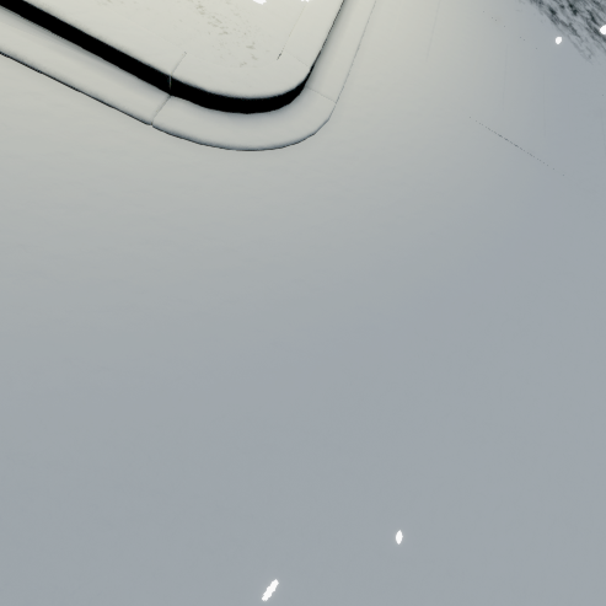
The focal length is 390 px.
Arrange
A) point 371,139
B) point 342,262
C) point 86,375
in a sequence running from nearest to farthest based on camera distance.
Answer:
point 86,375
point 342,262
point 371,139

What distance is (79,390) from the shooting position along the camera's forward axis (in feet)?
8.91

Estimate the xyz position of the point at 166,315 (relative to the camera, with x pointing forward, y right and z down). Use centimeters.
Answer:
(309, -102, 10)

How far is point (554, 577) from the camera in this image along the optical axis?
322cm

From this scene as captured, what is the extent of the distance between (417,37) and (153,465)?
649cm

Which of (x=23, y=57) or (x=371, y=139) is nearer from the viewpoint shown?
(x=23, y=57)

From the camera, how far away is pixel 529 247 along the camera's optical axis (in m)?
4.84

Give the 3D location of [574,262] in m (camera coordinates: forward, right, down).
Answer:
(5.03, 3.66, -0.54)

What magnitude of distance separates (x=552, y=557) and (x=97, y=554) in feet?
12.0

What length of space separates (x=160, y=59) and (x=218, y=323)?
244 cm

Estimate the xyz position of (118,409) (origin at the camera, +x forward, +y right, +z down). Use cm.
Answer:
(274, -123, 73)

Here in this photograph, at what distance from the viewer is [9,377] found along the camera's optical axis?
8.63ft

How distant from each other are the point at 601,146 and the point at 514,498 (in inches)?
252

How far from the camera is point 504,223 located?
4861 millimetres

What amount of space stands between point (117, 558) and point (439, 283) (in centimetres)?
356

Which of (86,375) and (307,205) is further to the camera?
(307,205)

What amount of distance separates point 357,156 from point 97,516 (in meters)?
4.02

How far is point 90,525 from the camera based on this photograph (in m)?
2.45

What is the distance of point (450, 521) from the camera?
3.13 m

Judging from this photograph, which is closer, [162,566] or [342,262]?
[162,566]

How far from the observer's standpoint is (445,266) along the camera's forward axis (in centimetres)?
424

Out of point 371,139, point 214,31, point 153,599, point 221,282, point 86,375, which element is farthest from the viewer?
point 371,139

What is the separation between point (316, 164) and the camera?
4.21 m
